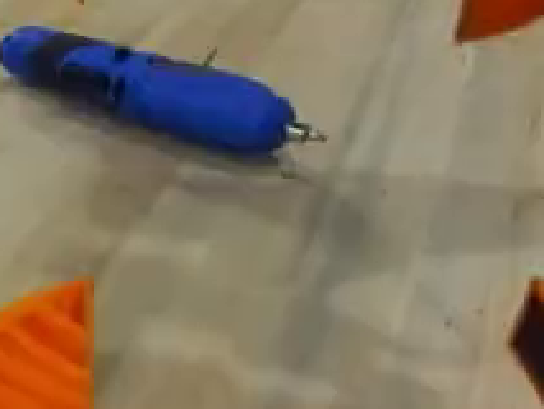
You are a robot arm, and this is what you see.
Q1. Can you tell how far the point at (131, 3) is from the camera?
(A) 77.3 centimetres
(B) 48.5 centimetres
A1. A

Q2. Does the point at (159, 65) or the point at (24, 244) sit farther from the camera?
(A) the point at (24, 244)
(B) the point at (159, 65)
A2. B

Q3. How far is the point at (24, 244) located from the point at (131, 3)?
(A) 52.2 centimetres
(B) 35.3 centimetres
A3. B

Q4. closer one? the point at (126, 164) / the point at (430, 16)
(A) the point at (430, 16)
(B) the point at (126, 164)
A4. B

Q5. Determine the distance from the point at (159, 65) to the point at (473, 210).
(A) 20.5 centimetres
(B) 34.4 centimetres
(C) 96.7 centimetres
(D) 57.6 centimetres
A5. A

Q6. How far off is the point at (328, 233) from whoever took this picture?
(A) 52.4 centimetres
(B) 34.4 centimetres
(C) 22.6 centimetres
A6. A

